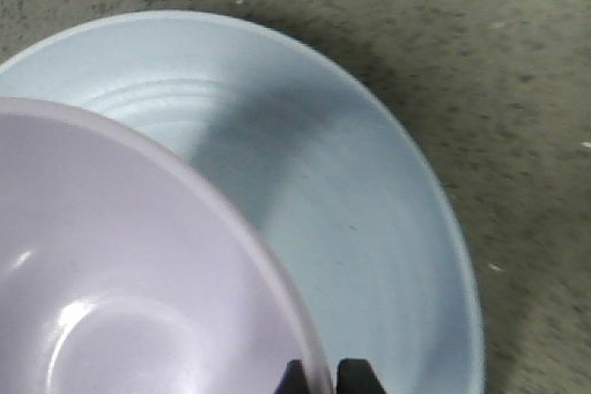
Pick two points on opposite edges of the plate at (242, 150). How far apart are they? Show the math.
True span ≈ 17.2 cm
Edges: (80, 25), (481, 334)
Span in pixels = √((481 - 80)² + (334 - 25)²) = 506 px
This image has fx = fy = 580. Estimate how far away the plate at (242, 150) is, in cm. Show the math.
Distance from the camera = focal length · true span / span in pixels = 580 · 17.2 / 506 = 19.7 cm
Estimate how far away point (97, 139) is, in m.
0.126
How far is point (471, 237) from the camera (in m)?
0.197
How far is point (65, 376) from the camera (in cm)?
16.1
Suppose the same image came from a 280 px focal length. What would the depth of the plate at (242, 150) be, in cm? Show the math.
Distance from the camera = focal length · true span / span in pixels = 280 · 17.2 / 506 = 9.5 cm
